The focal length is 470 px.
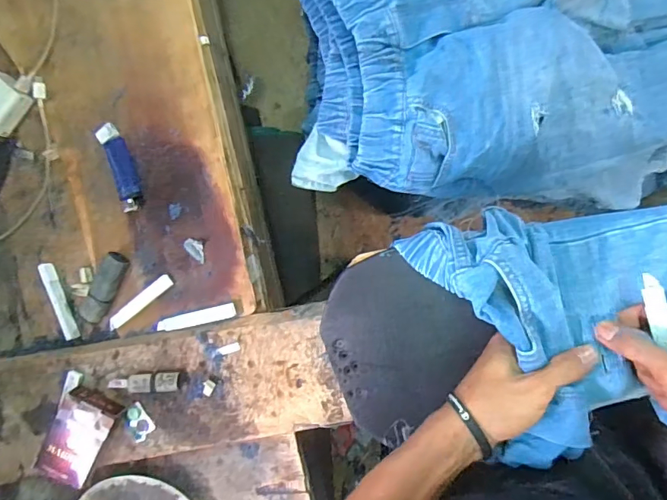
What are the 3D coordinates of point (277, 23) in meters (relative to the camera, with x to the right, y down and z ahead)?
(-0.142, -0.607, 1.271)

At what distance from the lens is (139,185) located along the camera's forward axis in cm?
53.1

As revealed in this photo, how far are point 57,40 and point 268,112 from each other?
76.2cm

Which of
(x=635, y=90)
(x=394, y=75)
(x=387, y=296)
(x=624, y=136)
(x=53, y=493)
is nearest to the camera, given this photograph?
(x=387, y=296)

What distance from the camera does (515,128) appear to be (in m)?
0.545

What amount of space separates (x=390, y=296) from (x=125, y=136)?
343mm

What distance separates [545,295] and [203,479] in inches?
16.64

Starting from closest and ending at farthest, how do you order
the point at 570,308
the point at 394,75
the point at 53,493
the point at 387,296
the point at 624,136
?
the point at 570,308
the point at 387,296
the point at 394,75
the point at 53,493
the point at 624,136

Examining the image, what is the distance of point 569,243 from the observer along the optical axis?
1.337 ft

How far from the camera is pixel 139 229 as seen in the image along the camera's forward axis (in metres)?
0.537

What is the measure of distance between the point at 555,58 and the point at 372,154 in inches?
11.11

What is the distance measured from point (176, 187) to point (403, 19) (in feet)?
1.016

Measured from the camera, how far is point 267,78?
1254mm

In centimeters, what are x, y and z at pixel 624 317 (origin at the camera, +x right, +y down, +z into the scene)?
(24.5, 5.6, 37.4)

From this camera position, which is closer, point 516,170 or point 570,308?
point 570,308

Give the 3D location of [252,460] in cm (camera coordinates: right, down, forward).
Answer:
(-8.5, 22.9, 52.5)

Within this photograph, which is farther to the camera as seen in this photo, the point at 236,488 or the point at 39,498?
the point at 39,498

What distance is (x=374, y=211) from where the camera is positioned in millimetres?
1286

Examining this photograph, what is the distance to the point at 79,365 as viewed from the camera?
0.543m

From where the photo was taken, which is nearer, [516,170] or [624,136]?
[516,170]

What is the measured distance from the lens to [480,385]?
1.174 ft

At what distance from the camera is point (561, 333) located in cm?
36.9

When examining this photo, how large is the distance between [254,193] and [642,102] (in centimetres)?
67.7
